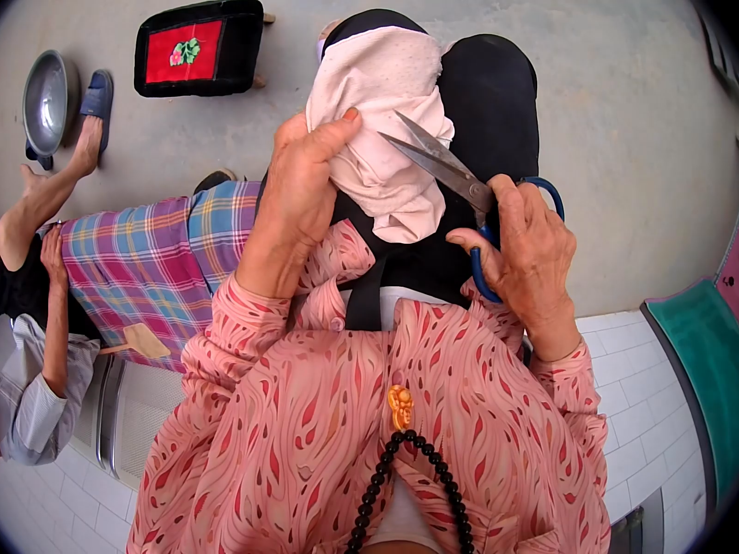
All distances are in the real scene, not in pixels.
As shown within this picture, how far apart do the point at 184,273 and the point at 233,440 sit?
0.37m

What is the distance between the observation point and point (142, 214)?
0.34 metres

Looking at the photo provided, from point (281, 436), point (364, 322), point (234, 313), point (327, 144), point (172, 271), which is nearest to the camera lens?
point (281, 436)

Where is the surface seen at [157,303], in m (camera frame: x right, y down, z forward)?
(-0.439, 0.058, 0.469)

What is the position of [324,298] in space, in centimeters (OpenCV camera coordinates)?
(-3.7, 1.8, 23.8)

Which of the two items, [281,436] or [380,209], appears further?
[380,209]

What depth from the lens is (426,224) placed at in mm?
234

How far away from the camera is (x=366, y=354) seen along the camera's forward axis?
18.9cm

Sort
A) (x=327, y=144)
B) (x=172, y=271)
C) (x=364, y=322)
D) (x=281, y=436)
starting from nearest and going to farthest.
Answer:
1. (x=281, y=436)
2. (x=327, y=144)
3. (x=364, y=322)
4. (x=172, y=271)

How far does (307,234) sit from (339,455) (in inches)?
5.83

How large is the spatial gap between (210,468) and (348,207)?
232 millimetres

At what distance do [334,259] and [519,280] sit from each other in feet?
0.55

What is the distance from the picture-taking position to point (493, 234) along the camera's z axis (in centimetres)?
22.2

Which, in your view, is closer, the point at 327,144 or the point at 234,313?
the point at 327,144

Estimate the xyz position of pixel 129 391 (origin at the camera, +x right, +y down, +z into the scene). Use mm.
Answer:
(-770, 379, 619)

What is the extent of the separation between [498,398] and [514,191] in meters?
0.16

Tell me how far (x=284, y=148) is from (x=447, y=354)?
19.2 cm

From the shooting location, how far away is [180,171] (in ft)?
2.08

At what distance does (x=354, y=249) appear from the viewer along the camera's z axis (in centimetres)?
26.9

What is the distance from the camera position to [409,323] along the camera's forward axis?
199mm

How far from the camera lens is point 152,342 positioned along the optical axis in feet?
1.80

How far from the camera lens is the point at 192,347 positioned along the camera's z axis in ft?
0.74
